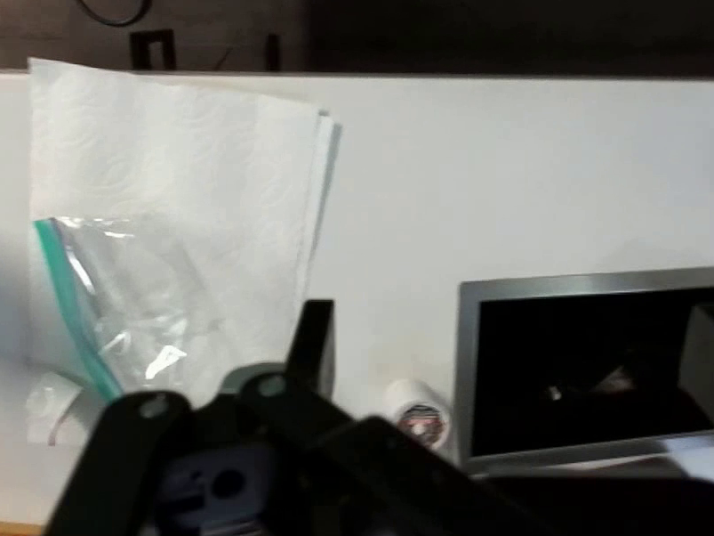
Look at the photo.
In the actual world, pixel (x=414, y=103) is how far from pixel (x=704, y=208)?
(a) 16.7 centimeters (b) 25.4 centimeters
-> (b) 25.4 centimeters
i need the depth for pixel (x=414, y=103)
(a) 44.8 centimeters (b) 74.4 centimeters
-> (a) 44.8 centimeters
Depth check: which is nearer the camera, pixel (x=704, y=208) or pixel (x=260, y=425)?
(a) pixel (x=260, y=425) (b) pixel (x=704, y=208)
-> (a) pixel (x=260, y=425)
What's the camera depth reading for pixel (x=171, y=205)?
(a) 91.2 centimeters (b) 44.8 centimeters
-> (b) 44.8 centimeters
Pixel (x=123, y=144): more than 66 centimeters from the lens or not?
(a) No (b) Yes
-> (a) No
Roughly how far is pixel (x=123, y=144) from pixel (x=171, y=205) in the actual scene?
(a) 4.9 centimeters (b) 9.0 centimeters (c) 2.7 centimeters (d) 1.4 centimeters
-> (a) 4.9 centimeters
distance pixel (x=388, y=65) and pixel (x=324, y=7)
(a) 15.5 centimeters (b) 7.1 centimeters (c) 10.5 centimeters
-> (a) 15.5 centimeters
depth from camera for pixel (x=388, y=65)
(a) 123.7 centimeters (b) 264.4 centimeters (c) 1208.2 centimeters (d) 565.2 centimeters
-> (a) 123.7 centimeters
